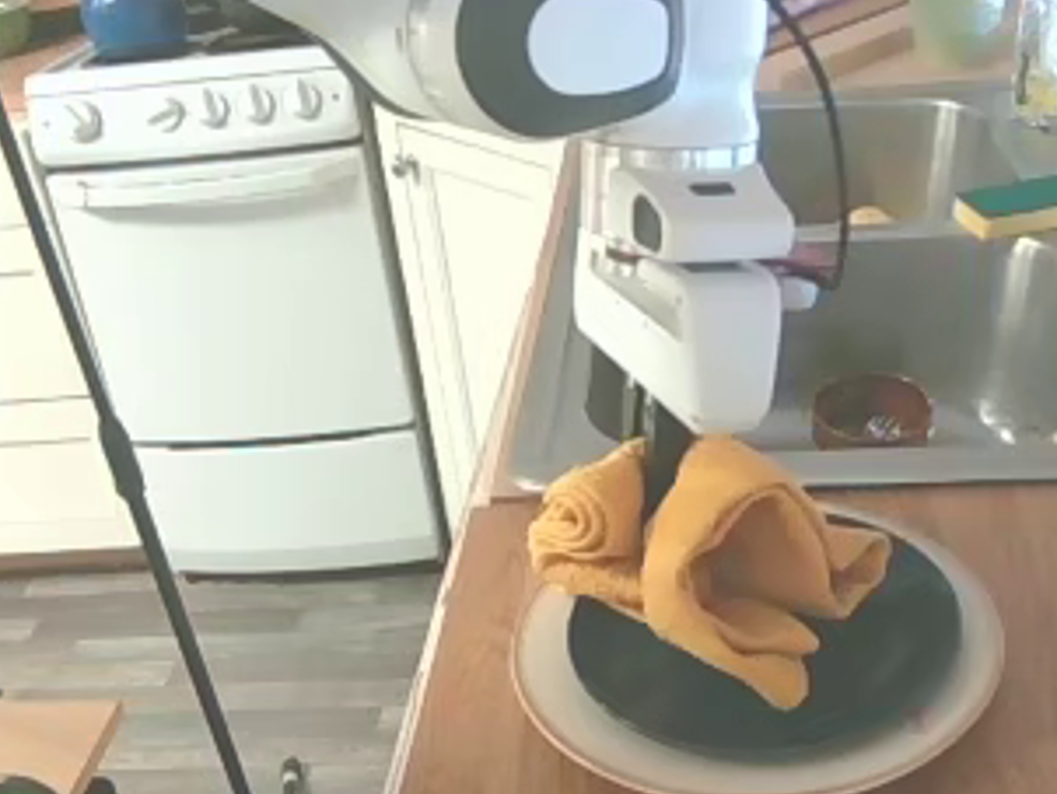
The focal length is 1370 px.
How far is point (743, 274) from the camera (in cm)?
63.4
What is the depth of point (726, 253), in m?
0.625
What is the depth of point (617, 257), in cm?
69.3
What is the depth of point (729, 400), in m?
0.639
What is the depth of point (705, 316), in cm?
62.5
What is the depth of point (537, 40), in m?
0.577
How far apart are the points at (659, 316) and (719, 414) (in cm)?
7.0
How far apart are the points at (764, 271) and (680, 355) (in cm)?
5.6
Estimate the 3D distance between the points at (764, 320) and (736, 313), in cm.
1.5
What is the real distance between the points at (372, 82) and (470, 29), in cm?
11.7
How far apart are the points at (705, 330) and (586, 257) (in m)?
0.174
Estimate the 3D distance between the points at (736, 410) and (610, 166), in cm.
13.4
